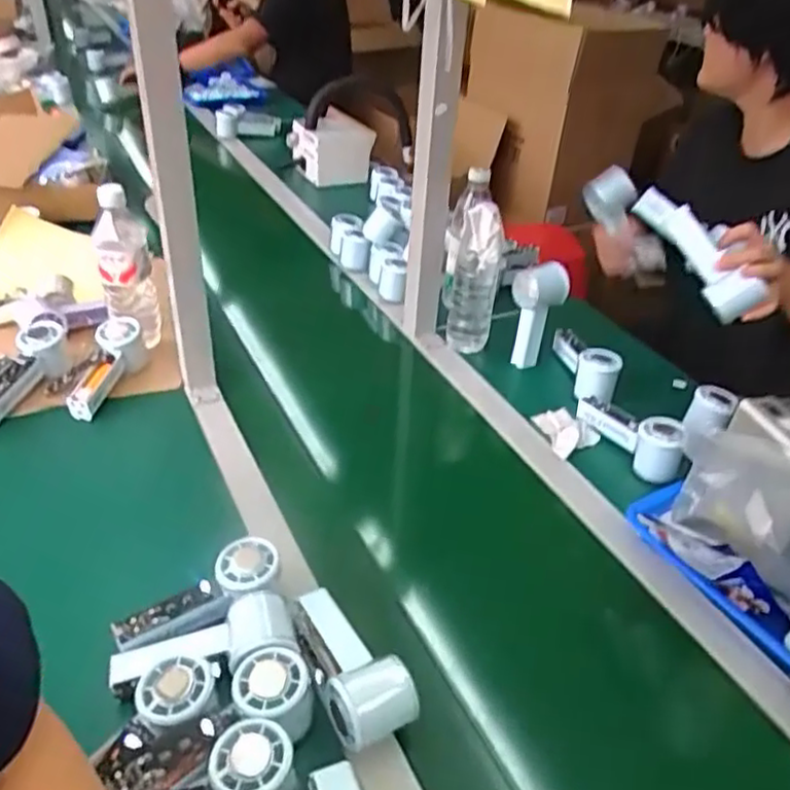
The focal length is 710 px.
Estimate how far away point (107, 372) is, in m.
0.897
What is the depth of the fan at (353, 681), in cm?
59.2
